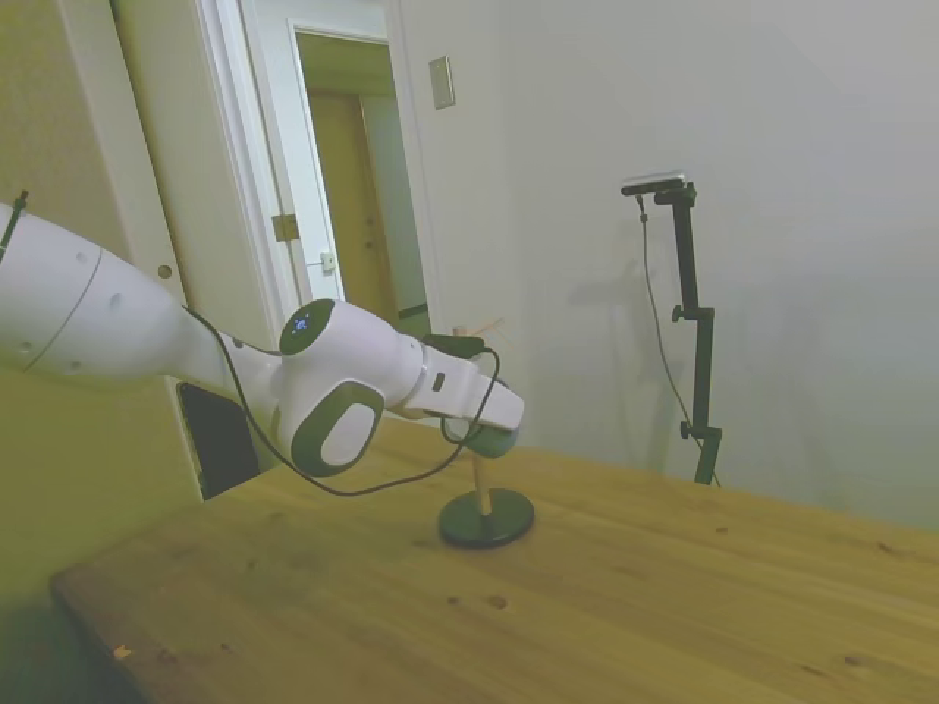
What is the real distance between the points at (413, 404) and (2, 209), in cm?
38.2
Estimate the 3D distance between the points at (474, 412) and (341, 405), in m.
0.14
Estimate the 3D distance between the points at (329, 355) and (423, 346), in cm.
12.4
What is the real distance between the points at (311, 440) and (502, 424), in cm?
20.8
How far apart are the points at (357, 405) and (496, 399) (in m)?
0.15
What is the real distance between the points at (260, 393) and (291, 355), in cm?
10.5
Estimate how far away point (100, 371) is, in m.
0.43
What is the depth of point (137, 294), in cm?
43.7
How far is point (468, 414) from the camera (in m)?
0.62
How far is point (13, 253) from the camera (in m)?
0.38
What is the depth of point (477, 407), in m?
0.62
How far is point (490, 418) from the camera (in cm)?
62.6
